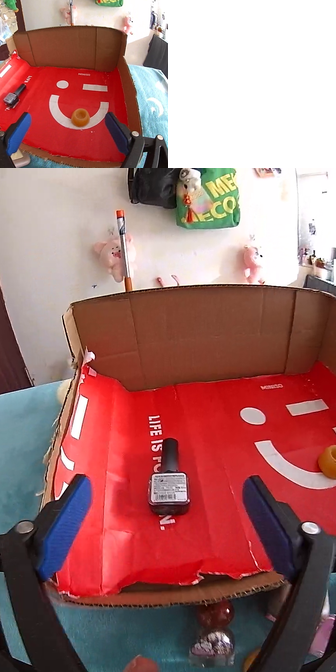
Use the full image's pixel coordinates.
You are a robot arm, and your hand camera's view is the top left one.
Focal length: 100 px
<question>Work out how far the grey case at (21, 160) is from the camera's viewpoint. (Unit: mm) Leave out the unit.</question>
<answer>106</answer>
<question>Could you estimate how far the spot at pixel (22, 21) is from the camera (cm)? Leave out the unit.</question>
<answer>99.6</answer>
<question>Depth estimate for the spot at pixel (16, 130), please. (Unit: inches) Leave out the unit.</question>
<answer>2.6</answer>
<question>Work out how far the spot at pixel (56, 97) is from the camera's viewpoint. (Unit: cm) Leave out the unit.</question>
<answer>23.4</answer>
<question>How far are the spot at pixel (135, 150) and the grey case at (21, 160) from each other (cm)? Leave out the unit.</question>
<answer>16.7</answer>
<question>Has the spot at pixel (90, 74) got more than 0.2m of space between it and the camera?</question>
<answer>yes</answer>
